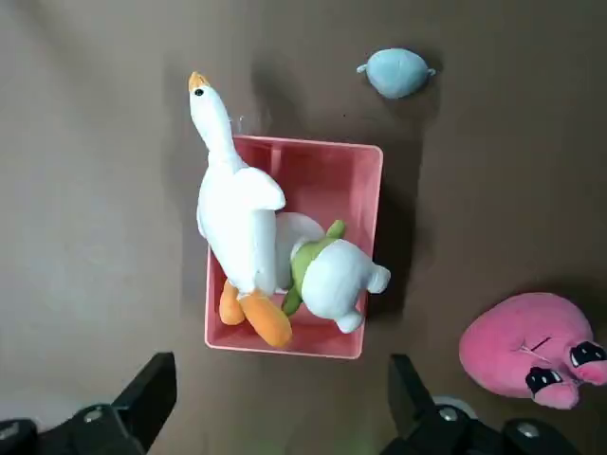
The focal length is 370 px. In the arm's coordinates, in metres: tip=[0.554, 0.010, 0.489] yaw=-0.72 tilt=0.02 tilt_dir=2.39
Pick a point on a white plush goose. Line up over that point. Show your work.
White plush goose: at (239, 198)
Going straight down, the gripper lands at: (305, 235)
Offset right in the picture ≈ -0.078 m
Offset up in the picture ≈ 0.058 m
Picture right, in the arm's axes = (cos(yaw), sin(yaw)) = (cos(-0.72), sin(-0.72)) = (0.752, -0.659)
Picture up, in the arm's axes = (-sin(yaw), cos(yaw)) = (0.659, 0.752)
Move = offset right × picture right + offset up × picture up = -0.078 × (0.752, -0.659) + 0.058 × (0.659, 0.752) = (-0.020, 0.095) m
Goal = tip + move = (0.554, 0.010) + (-0.020, 0.095) = (0.534, 0.105) m
Distance to move = √((-0.020)² + 0.095²) = 0.097 m
Lined up to begin with (within 0.02 m)? 0.097 ≥ 0.02, so no
